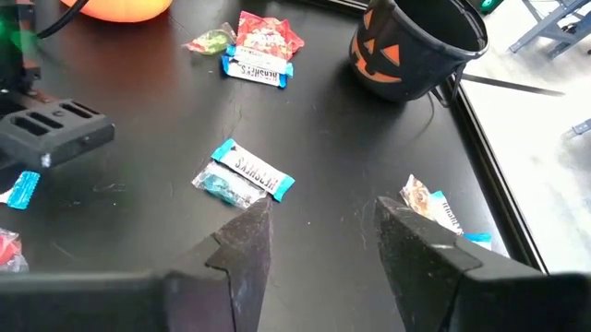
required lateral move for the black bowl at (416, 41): right
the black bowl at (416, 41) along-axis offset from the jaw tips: 12.1 in
